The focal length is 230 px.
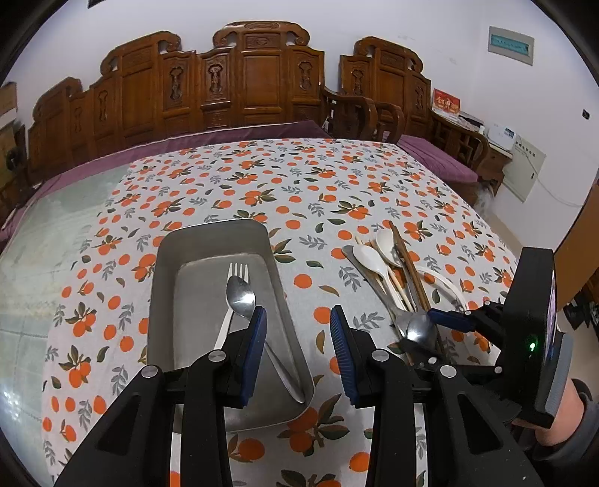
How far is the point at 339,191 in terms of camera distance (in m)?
0.415

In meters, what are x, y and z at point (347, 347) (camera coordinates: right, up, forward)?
(0.020, -0.037, 0.087)

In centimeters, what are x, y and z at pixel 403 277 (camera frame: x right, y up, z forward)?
(13.8, -3.0, 28.2)

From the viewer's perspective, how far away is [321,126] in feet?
3.668

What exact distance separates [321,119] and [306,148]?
74.9 cm

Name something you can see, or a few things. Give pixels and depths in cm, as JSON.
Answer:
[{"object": "steel spoon", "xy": [240, 296], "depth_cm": 22.8}, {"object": "steel fork", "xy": [239, 268], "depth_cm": 24.4}, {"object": "grey metal tray", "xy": [165, 262], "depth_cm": 22.4}, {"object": "carved wooden bench", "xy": [243, 82], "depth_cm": 94.3}]

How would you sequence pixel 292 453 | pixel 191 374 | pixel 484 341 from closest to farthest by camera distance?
pixel 191 374
pixel 292 453
pixel 484 341

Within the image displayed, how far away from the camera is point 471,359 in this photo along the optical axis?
19.8 centimetres

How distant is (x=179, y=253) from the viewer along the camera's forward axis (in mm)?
252

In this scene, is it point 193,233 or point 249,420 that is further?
point 193,233

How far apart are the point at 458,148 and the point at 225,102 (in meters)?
1.383

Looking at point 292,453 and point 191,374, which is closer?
point 191,374

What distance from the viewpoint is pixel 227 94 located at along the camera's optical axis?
95.7 cm

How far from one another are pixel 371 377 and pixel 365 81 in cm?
152.0

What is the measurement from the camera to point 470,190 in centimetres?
98.0

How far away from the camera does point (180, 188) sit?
0.398 metres

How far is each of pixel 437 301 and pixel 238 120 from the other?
1214 millimetres

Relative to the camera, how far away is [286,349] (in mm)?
208
